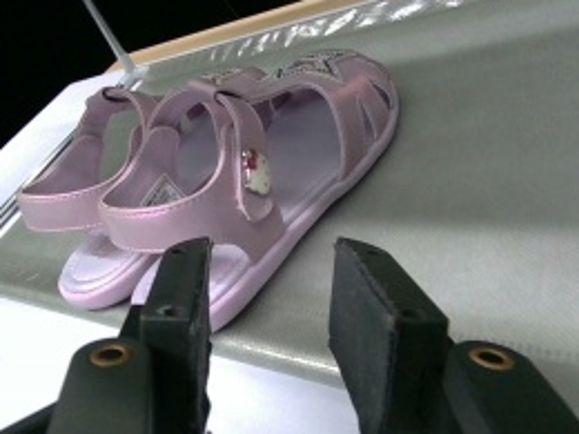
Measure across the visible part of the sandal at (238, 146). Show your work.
Physical size ≈ 7.8 cm
Opposite edges: (178, 92), (316, 217)
Apparent size = √((316 - 178)² + (217 - 92)²) = 186 px
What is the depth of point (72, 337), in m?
0.247
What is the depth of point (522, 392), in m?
0.063
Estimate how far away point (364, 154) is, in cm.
21.3
